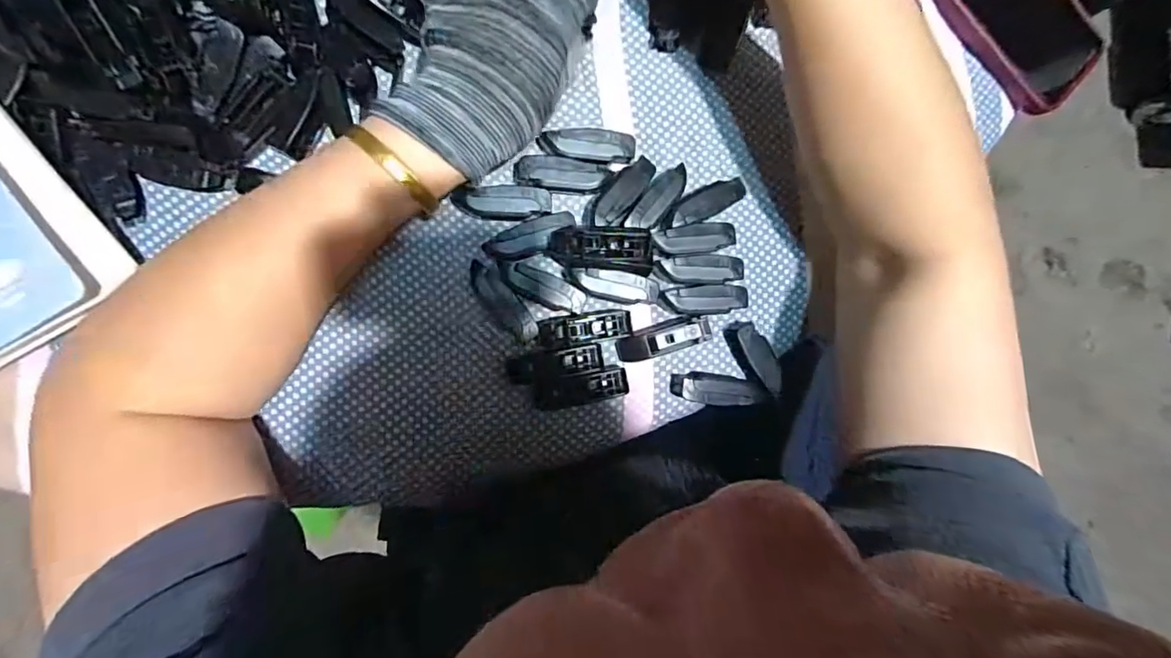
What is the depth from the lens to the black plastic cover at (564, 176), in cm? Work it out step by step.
Edges: (513, 165), (608, 181)
Real size parallel to the image plane ≈ 5.6 cm
Size in the image = √((608 - 513)² + (181 - 165)²) = 96 px
Focal length ≈ 510 px
Depth = focal length × real size / size in the image = 510 × 5.6 / 96 = 29.8 cm
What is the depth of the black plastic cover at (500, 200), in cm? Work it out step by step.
Edges: (451, 202), (551, 202)
Real size parallel to the image plane ≈ 5.8 cm
Size in the image = 551 - 451 = 100 px
Depth = focal length × real size / size in the image = 510 × 5.8 / 100 = 29.6 cm
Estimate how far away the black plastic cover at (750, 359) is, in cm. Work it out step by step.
Edges: (735, 322), (779, 396)
Real size parallel to the image plane ≈ 5.4 cm
Size in the image = √((779 - 735)² + (396 - 322)²) = 86 px
Depth = focal length × real size / size in the image = 510 × 5.4 / 86 = 32.0 cm
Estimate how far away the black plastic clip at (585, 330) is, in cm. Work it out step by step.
Edges: (538, 336), (631, 321)
Real size parallel to the image plane ≈ 5.6 cm
Size in the image = √((631 - 538)² + (336 - 321)²) = 94 px
Depth = focal length × real size / size in the image = 510 × 5.6 / 94 = 30.4 cm
